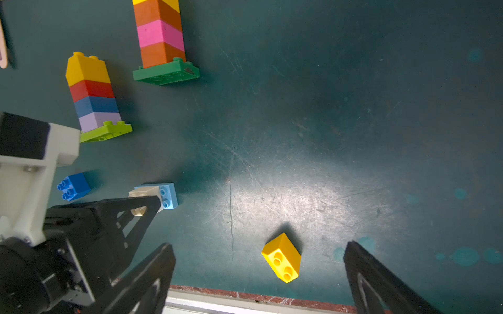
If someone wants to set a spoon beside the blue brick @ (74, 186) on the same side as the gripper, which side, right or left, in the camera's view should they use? right
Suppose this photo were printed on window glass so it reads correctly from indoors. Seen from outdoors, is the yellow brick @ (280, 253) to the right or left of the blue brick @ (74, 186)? left
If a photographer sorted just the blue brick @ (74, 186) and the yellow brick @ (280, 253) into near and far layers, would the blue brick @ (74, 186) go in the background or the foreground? the background
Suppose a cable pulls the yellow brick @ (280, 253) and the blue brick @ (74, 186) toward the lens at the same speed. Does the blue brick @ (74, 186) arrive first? no
